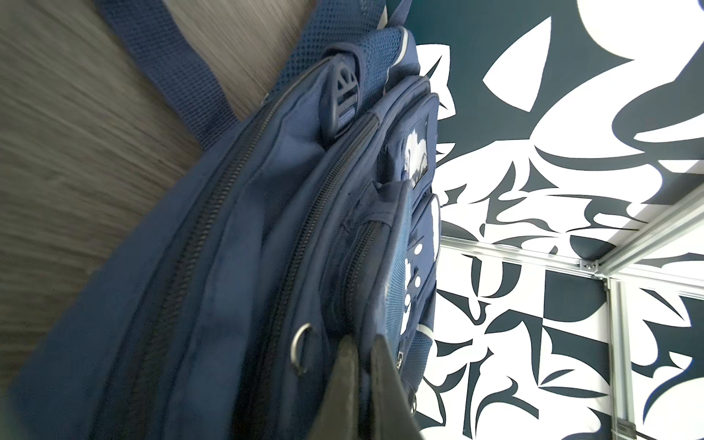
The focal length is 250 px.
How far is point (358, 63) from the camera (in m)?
0.129
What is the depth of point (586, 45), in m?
0.257
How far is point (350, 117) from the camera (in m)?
0.130
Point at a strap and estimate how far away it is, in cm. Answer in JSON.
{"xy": [174, 68], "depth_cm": 10.4}
